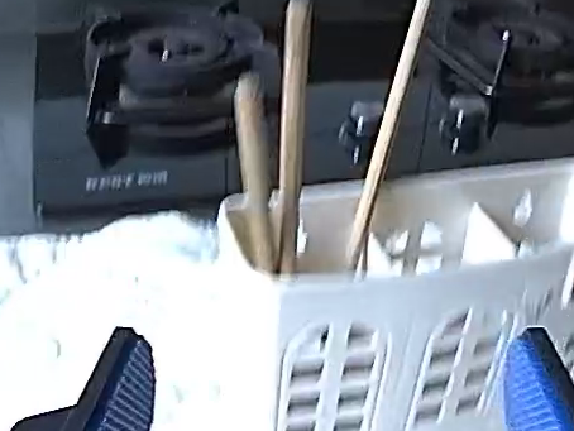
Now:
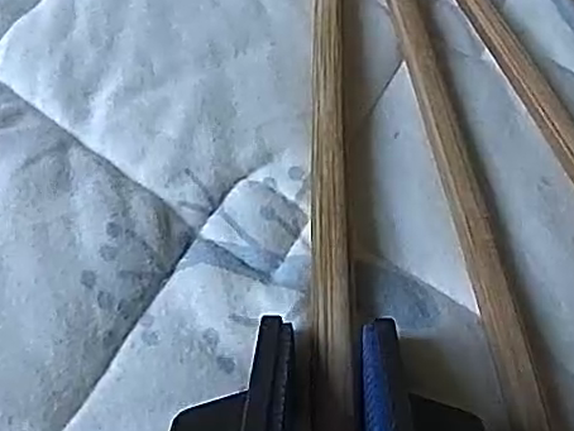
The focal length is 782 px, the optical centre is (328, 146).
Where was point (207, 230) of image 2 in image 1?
out of view
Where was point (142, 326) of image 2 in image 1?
out of view
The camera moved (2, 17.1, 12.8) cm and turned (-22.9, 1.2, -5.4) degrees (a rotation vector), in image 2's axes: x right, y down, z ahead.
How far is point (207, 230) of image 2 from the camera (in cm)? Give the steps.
Same point in image 1: out of view, so can't triangulate
Estimated depth ≈ 14.3 cm
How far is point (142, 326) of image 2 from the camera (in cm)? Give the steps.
Same point in image 1: out of view, so can't triangulate
Estimated depth ≈ 12.7 cm
